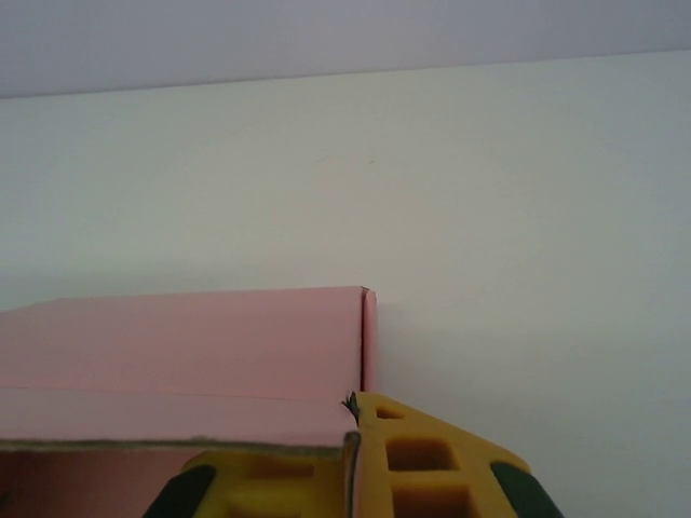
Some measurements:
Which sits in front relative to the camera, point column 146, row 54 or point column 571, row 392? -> The nearer one is point column 571, row 392.
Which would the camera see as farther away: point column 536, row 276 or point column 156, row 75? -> I'd go with point column 156, row 75.
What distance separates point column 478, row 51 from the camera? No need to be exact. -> Estimated at 50 cm.
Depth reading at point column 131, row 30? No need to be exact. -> The camera is 52 cm from point column 131, row 30.
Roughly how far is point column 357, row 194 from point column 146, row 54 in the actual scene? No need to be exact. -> Approximately 42 cm.
